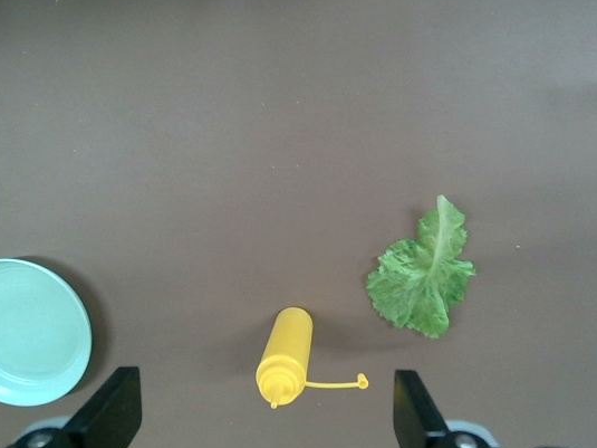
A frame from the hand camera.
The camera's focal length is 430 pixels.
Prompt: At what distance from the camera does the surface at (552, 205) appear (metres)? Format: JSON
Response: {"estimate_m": 0.499}

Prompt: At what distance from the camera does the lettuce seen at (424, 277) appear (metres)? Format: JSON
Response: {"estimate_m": 0.505}

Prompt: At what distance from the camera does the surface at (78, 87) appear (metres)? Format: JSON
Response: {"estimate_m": 0.514}

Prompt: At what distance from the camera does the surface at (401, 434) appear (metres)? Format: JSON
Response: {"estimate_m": 0.139}

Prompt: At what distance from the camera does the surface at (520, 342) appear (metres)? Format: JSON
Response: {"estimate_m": 0.528}

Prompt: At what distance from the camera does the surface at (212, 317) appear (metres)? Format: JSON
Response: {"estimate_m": 0.550}

